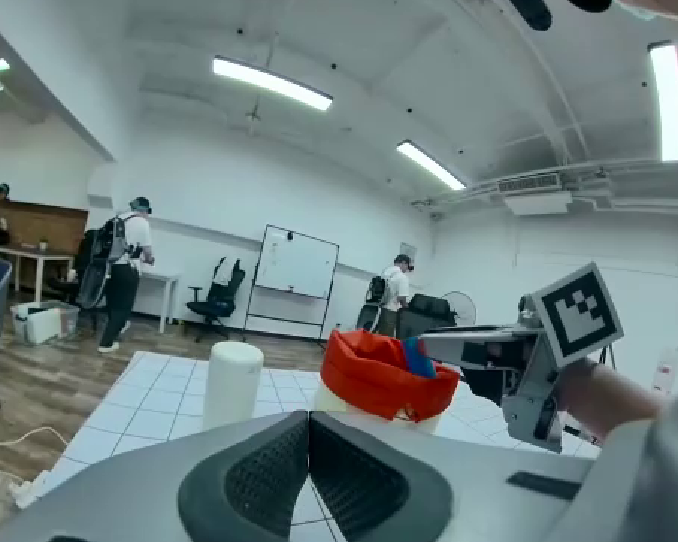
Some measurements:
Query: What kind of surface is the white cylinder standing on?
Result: A white tiled surface with dark grid lines
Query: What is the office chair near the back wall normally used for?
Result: It is normally used for sitting on, such as while working at a desk.
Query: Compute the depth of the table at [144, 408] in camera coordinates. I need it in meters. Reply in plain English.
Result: Along the camera's viewing axis, the table at [144, 408] is 0.25 meters out.
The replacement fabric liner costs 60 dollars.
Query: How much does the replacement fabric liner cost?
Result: 60 dollars
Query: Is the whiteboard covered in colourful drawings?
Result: No, the whiteboard looks mostly blank.
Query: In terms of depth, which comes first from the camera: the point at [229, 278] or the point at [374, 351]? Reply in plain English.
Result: From the camera's viewpoint, the closer of the point at [229, 278] and the point at [374, 351] is the point at [374, 351].
